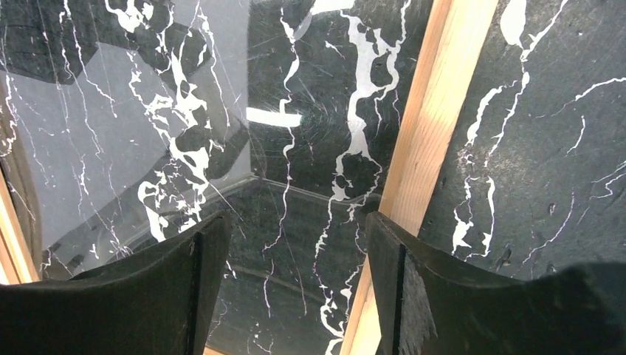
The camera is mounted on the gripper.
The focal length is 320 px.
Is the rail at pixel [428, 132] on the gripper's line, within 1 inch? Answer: no
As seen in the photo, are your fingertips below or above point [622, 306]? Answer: above
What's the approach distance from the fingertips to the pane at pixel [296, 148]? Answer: 1.6 inches
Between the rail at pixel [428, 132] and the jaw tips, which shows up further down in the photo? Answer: the jaw tips
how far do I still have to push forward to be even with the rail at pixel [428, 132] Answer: 0.9 inches
